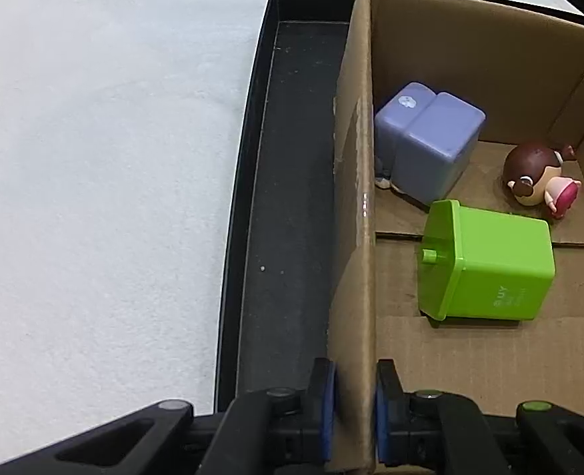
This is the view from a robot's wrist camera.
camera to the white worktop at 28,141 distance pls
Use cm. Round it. 29 cm.
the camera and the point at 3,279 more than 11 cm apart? Yes.
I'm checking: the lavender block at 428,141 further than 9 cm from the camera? Yes.
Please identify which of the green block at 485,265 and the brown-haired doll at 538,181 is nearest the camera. The green block.
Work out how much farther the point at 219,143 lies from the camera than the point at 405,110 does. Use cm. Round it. 6 cm.
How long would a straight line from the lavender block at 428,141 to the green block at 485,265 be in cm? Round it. 6 cm.
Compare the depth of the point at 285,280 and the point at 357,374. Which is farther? The point at 285,280.
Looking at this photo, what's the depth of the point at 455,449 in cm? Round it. 7 cm.
